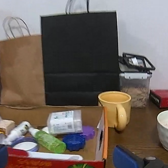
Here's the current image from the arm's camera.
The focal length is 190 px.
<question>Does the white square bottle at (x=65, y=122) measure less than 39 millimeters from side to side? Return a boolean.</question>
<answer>false</answer>
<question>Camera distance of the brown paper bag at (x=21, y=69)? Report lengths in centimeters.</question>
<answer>70.4 centimeters</answer>
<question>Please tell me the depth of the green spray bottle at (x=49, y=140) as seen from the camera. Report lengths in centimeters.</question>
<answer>43.2 centimeters</answer>
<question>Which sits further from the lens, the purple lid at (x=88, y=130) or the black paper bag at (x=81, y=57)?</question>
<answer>the black paper bag</answer>
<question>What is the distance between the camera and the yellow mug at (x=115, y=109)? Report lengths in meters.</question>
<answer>0.490 meters</answer>
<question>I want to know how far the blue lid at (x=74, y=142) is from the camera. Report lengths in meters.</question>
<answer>0.428 meters</answer>
